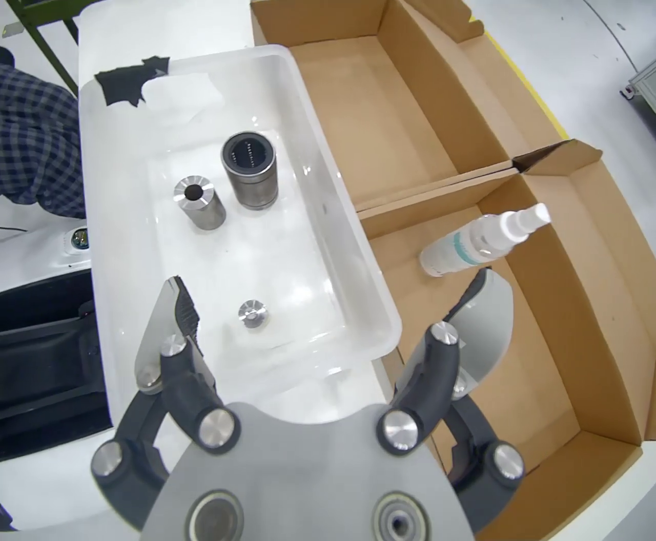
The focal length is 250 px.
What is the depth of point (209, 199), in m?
0.231
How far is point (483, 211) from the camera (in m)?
0.311
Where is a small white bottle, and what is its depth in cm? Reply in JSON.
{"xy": [486, 239], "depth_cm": 19.2}
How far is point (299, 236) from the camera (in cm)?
28.3
